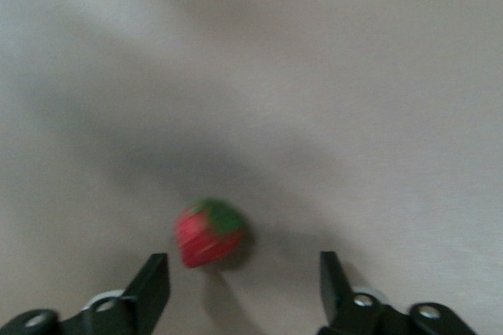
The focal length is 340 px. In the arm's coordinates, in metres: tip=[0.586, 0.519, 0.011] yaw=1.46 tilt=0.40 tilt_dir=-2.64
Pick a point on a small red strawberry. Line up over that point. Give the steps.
Small red strawberry: pixel (209, 227)
Spot straight below the gripper: (251, 263)
Error right in the picture ≈ -0.017 m
Error up in the picture ≈ 0.019 m
Picture right, in the arm's axes = (cos(yaw), sin(yaw)) = (cos(1.46), sin(1.46)) = (0.111, 0.994)
Picture up, in the arm's axes = (-sin(yaw), cos(yaw)) = (-0.994, 0.111)
Move = error right * picture right + error up * picture up = -0.017 * (0.111, 0.994) + 0.019 * (-0.994, 0.111) = (-0.021, -0.015) m
New position = tip + move = (0.586, 0.519) + (-0.021, -0.015) = (0.565, 0.504) m
Length of the move = sqrt((-0.021)^2 + (-0.015)^2) = 0.026 m
Lined up already (within 0.02 m)? 0.026 >= 0.02, so no
